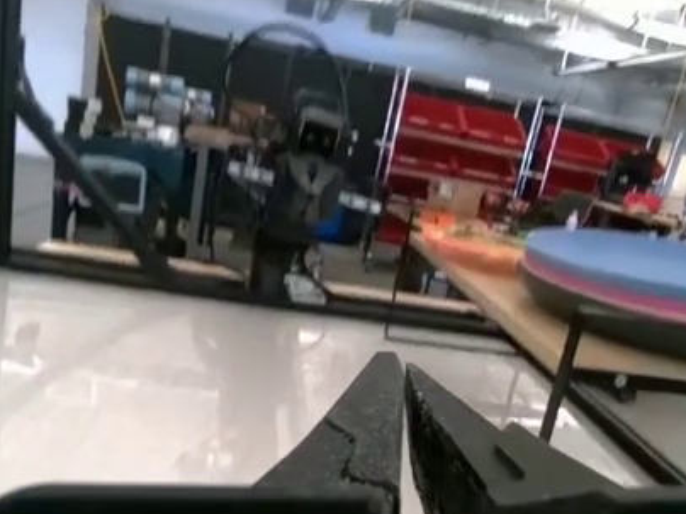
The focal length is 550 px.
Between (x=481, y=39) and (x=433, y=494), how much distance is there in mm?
4832

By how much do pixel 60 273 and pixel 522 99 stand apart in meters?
4.319

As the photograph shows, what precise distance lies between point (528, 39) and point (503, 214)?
6.116 feet

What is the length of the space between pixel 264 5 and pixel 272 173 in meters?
4.214

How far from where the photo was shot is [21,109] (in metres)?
0.644

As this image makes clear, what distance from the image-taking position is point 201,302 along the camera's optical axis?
2.304 ft

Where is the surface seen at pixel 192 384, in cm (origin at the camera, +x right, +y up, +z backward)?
(-13.8, -11.7, -50.0)

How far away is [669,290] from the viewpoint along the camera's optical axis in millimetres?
330

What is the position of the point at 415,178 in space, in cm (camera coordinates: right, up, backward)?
(51.0, 54.9, -392.2)

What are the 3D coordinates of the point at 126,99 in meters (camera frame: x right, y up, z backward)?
(-1.016, 0.739, -2.595)

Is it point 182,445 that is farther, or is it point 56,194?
point 56,194

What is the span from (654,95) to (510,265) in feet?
15.974

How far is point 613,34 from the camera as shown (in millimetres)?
4416

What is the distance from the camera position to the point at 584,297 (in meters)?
0.360

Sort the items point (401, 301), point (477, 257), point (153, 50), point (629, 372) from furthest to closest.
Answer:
point (153, 50)
point (401, 301)
point (477, 257)
point (629, 372)

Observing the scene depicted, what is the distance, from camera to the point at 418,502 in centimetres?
39.3

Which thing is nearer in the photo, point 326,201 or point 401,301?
point 326,201

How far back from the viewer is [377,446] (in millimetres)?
67

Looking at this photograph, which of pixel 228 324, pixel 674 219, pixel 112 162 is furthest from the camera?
pixel 674 219

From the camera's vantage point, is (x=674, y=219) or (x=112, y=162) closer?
(x=112, y=162)

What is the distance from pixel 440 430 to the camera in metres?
0.074

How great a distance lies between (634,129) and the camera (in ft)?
14.959

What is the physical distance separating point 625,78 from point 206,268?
15.493ft
